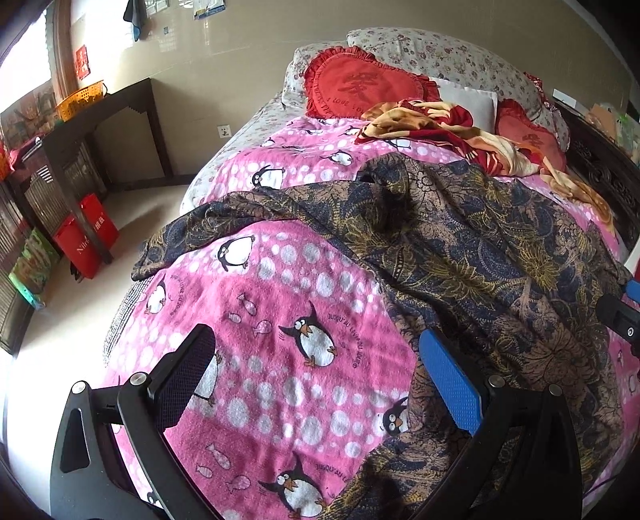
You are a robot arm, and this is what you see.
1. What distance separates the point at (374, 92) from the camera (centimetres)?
60.7 cm
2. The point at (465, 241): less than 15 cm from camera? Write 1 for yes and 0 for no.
0
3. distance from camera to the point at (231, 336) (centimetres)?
19.9 cm
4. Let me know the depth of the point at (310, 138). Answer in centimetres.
49.6 cm
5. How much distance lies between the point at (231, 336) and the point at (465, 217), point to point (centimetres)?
30.7 cm
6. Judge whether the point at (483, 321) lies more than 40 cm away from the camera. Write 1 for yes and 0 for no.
0
